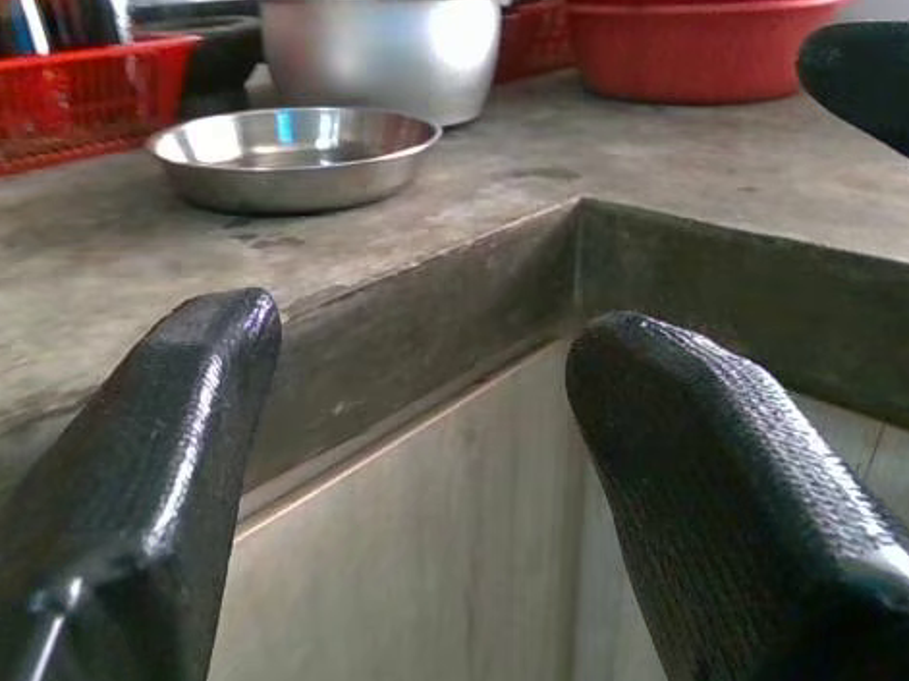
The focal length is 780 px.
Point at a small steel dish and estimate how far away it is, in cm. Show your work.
Pixel: (222, 178)
Edge pixels: (161, 161), (419, 161)
Span in pixels = 419 − 161 = 258 px
True span ≈ 15.3 cm
Depth = focal length × true span / span in pixels = 780 × 15.3 / 258 = 46.3 cm
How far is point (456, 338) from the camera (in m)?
0.425
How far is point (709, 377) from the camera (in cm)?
7.7
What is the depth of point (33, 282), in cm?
38.0
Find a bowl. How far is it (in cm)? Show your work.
Pixel: (408, 45)
Edge pixels: (267, 57), (497, 48)
Span in pixels = √((497 − 267)² + (57 − 48)²) = 230 px
True span ≈ 19.5 cm
Depth = focal length × true span / span in pixels = 780 × 19.5 / 230 = 66.1 cm
